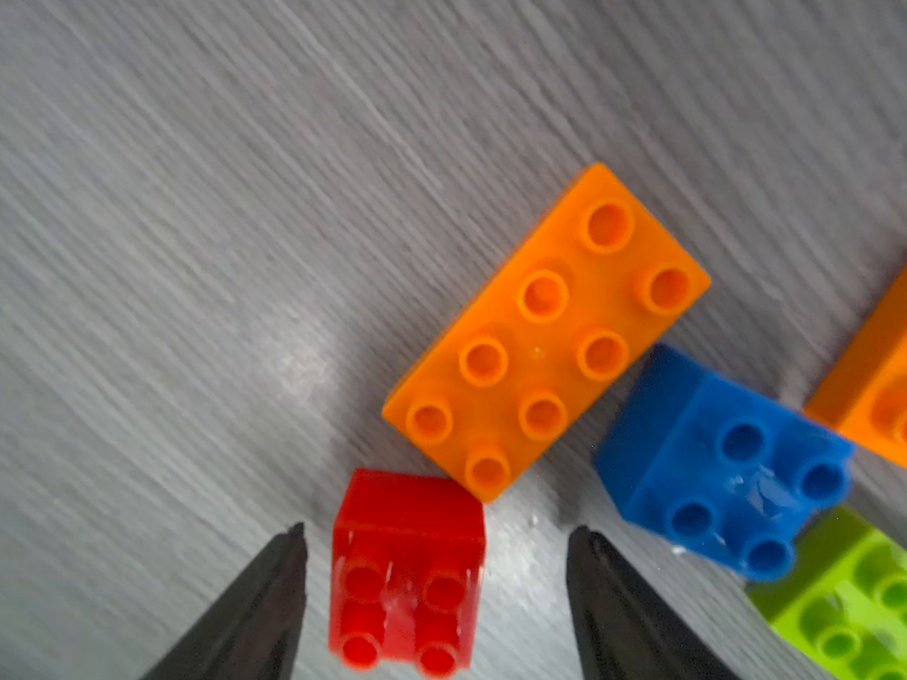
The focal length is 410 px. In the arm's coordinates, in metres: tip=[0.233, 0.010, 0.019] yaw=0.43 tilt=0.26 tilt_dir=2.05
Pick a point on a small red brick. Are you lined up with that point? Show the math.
Small red brick: pixel (405, 577)
Where the gripper would land: (429, 559)
Gap right in the image ≈ -0.006 m
Gap up in the image ≈ 0.005 m (as if seen from straight overhead; perspective puts the point's pixel below the landing spot)
Image right, in the arm's axes = (cos(yaw), sin(yaw)) = (cos(0.43), sin(0.43)) = (0.909, 0.417)
Image up, in the arm's axes = (-sin(yaw), cos(yaw)) = (-0.417, 0.909)
Move = gap right × image right + gap up × image up = -0.006 × (0.909, 0.417) + 0.005 × (-0.417, 0.909) = (-0.008, 0.002) m
Goal = tip + move = (0.233, 0.010) + (-0.008, 0.002) = (0.225, 0.012) m
Length of the move = √((-0.008)² + 0.002²) = 0.008 m
Lined up (within 0.02 m)? 0.008 < 0.02, so yes
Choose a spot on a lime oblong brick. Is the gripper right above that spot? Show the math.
Lime oblong brick: pixel (883, 622)
Where the gripper would land: (429, 559)
Gap right in the image ≈ 0.100 m
Gap up in the image ≈ -0.011 m
Image right, in the arm's axes = (cos(yaw), sin(yaw)) = (cos(0.43), sin(0.43)) = (0.909, 0.417)
Image up, in the arm's axes = (-sin(yaw), cos(yaw)) = (-0.417, 0.909)
Move = gap right × image right + gap up × image up = 0.100 × (0.909, 0.417) + (-0.011) × (-0.417, 0.909) = (0.095, 0.032) m
Goal = tip + move = (0.233, 0.010) + (0.095, 0.032) = (0.328, 0.042) m
Length of the move = √(0.095² + 0.032²) = 0.100 m
Lined up (within 0.02 m)? 0.100 ≥ 0.02, so no
